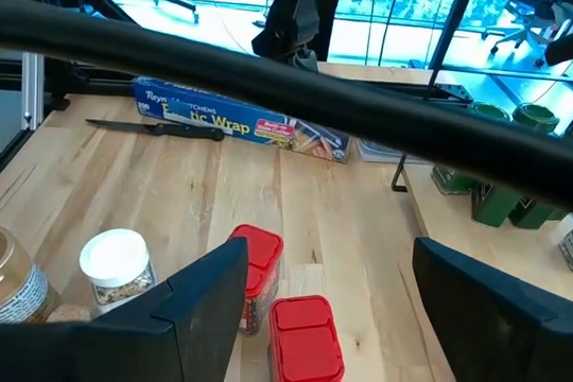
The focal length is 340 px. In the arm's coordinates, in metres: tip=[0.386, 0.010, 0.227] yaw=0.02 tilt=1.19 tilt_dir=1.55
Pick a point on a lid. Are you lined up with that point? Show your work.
Lid: pixel (307, 348)
Spot straight below the gripper: below the picture
Gap right in the picture ≈ 0.011 m
Gap up in the picture ≈ 0.035 m
Picture right, in the arm's axes = (cos(yaw), sin(yaw)) = (cos(0.02), sin(0.02)) = (1.000, 0.020)
Picture up, in the arm's axes = (-sin(yaw), cos(yaw)) = (-0.020, 1.000)
Move = gap right · picture right + gap up · picture up = 0.011 · (1.000, 0.020) + 0.035 · (-0.020, 1.000) = (0.010, 0.035) m
Target = tip + move = (0.386, 0.010) + (0.010, 0.035) = (0.396, 0.045) m
Distance to move = √(0.010² + 0.035²) = 0.036 m
Lined up (within 0.02 m)? 0.036 ≥ 0.02, so no
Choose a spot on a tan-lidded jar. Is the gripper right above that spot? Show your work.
Tan-lidded jar: pixel (4, 293)
Spot straight below the gripper: below the picture
Gap right in the picture ≈ -0.202 m
Gap up in the picture ≈ 0.058 m
Picture right, in the arm's axes = (cos(yaw), sin(yaw)) = (cos(0.02), sin(0.02)) = (1.000, 0.020)
Picture up, in the arm's axes = (-sin(yaw), cos(yaw)) = (-0.020, 1.000)
Move = gap right · picture right + gap up · picture up = -0.202 · (1.000, 0.020) + 0.058 · (-0.020, 1.000) = (-0.203, 0.054) m
Target = tip + move = (0.386, 0.010) + (-0.203, 0.054) = (0.183, 0.064) m
Distance to move = √((-0.203)² + 0.054²) = 0.210 m
Lined up (within 0.02 m)? 0.210 ≥ 0.02, so no
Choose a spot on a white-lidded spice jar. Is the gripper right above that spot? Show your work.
White-lidded spice jar: pixel (116, 265)
Spot straight below the gripper: below the picture
Gap right in the picture ≈ -0.130 m
Gap up in the picture ≈ 0.076 m
Picture right, in the arm's axes = (cos(yaw), sin(yaw)) = (cos(0.02), sin(0.02)) = (1.000, 0.020)
Picture up, in the arm's axes = (-sin(yaw), cos(yaw)) = (-0.020, 1.000)
Move = gap right · picture right + gap up · picture up = -0.130 · (1.000, 0.020) + 0.076 · (-0.020, 1.000) = (-0.132, 0.073) m
Target = tip + move = (0.386, 0.010) + (-0.132, 0.073) = (0.254, 0.083) m
Distance to move = √((-0.132)² + 0.073²) = 0.151 m
Lined up (within 0.02 m)? 0.151 ≥ 0.02, so no
